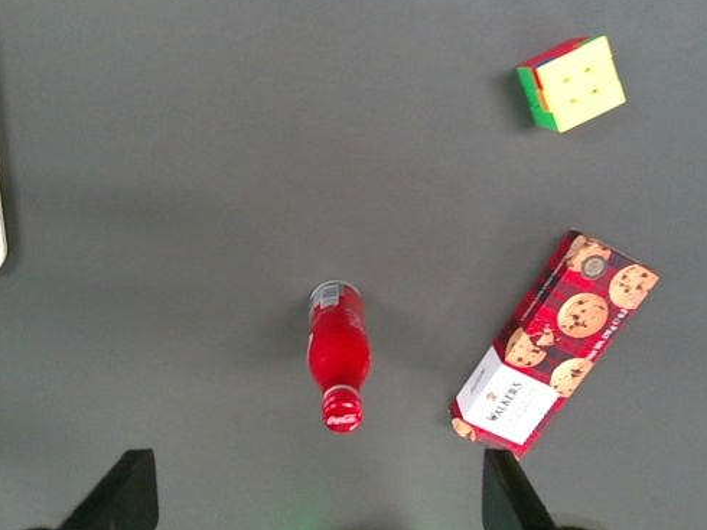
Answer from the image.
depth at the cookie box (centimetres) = 54.5
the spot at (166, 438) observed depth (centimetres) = 61.1
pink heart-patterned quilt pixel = no pink heart-patterned quilt visible
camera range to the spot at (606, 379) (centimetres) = 60.8
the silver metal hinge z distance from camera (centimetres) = can't see any silver metal hinge
